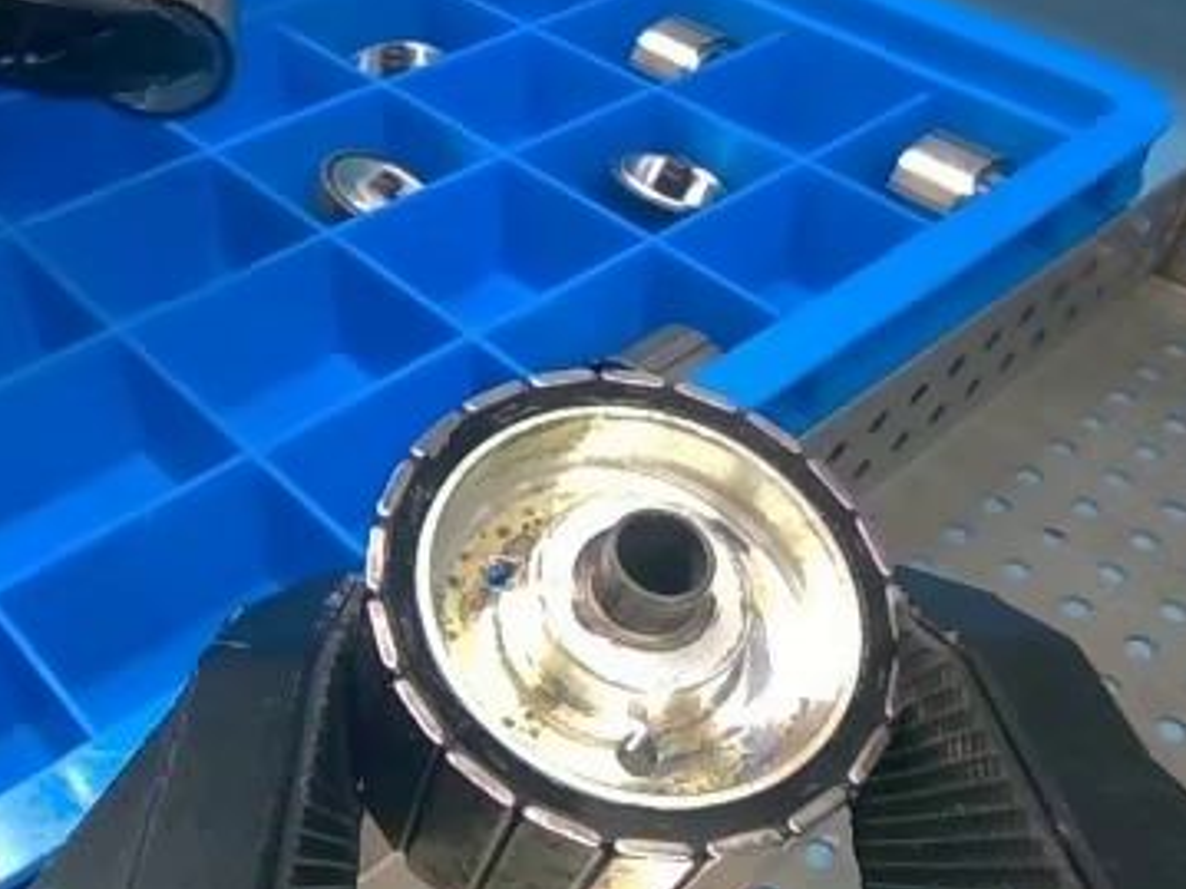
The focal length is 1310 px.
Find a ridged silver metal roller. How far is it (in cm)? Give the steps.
Position in the image: (635, 609)
Opposite edges: (364, 650), (892, 666)
Size in pixels = √((892 - 364)² + (666 - 650)²) = 528 px
True size ≈ 3.4 cm
Depth = focal length · true size / size in pixels = 1310 · 3.4 / 528 = 8.4 cm
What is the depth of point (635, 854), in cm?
7.6
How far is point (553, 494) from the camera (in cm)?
9.4
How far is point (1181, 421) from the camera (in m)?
0.34
